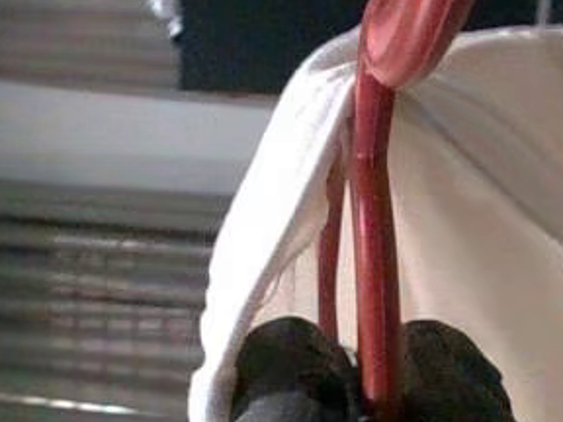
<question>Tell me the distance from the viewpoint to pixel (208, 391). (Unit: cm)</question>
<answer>8.6 centimetres</answer>
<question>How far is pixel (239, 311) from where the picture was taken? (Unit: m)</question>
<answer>0.100 metres</answer>
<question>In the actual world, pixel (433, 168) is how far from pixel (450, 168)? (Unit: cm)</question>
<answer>0.3 centimetres</answer>
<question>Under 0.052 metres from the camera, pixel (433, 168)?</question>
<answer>Nope</answer>
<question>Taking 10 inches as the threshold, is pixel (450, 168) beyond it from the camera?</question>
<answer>Nope</answer>
